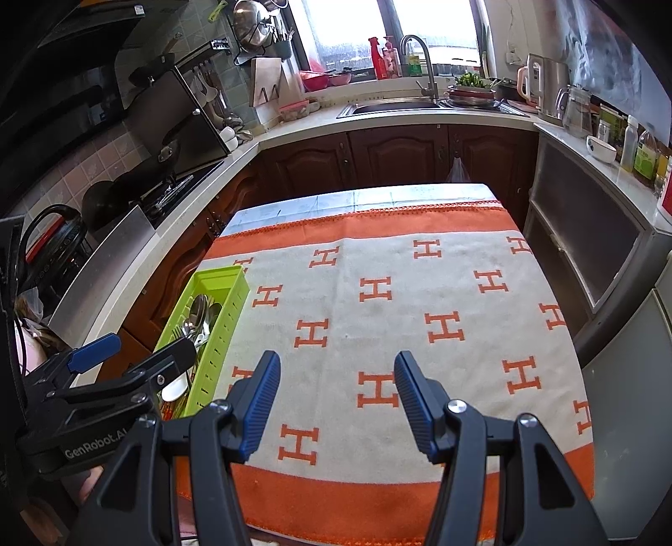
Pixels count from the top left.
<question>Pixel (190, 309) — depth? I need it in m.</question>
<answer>0.385</answer>
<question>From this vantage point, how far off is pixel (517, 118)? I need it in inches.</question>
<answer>23.8</answer>
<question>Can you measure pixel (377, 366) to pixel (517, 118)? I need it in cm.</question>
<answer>99.6</answer>
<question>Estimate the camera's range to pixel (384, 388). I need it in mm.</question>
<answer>269</answer>
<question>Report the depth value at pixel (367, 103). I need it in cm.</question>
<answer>103.1</answer>
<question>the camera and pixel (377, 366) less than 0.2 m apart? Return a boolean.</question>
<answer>false</answer>
